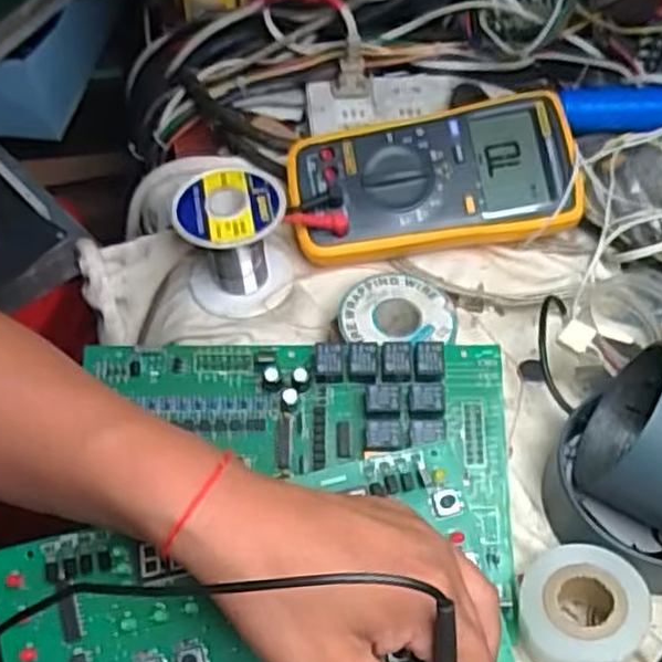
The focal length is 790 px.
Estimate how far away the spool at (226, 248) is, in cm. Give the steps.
Endpoints: (232, 167), (232, 318)
Real span ≈ 9.1 cm
Apparent span = 318 - 167 = 151 px
Distance = focal length · real span / apparent span = 790 · 9.1 / 151 = 47.6 cm
